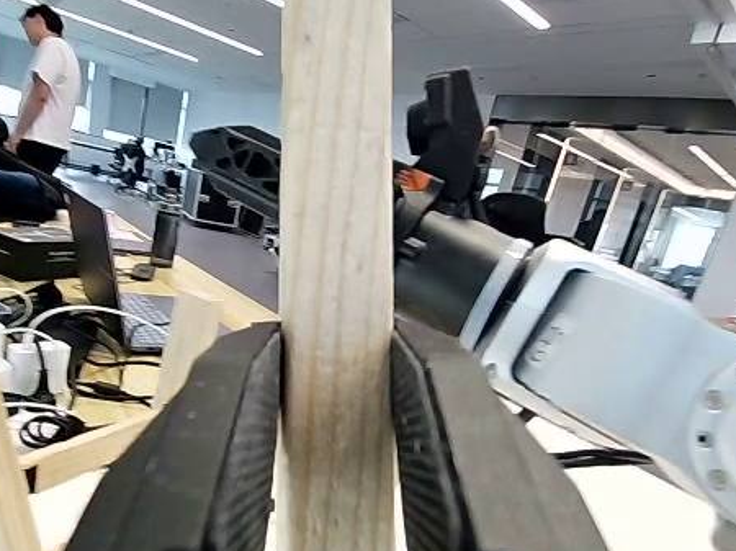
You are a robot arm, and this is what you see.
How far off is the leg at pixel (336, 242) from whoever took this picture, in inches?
That's 3.6 inches.
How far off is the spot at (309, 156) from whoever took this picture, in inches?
That's 3.6 inches.
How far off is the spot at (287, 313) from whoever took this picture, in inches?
That's 3.6 inches.
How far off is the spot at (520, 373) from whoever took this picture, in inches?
That's 7.3 inches.
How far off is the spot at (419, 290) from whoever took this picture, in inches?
That's 7.9 inches.
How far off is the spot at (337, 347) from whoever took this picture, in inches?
That's 3.5 inches.
